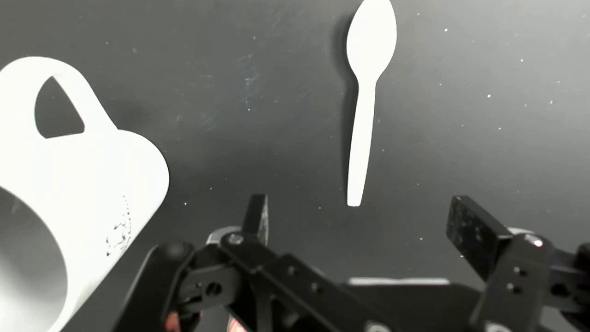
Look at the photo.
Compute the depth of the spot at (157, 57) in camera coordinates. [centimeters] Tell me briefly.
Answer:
It's 23.1 cm away.
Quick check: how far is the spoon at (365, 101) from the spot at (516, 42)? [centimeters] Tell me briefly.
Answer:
~11.0 cm
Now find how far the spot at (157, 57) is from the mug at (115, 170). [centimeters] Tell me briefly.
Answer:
Approximately 9.2 cm.
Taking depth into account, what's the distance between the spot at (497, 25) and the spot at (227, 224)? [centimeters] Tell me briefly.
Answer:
approx 23.9 cm
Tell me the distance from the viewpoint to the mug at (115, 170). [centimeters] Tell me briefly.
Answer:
Depth: 18.0 cm.
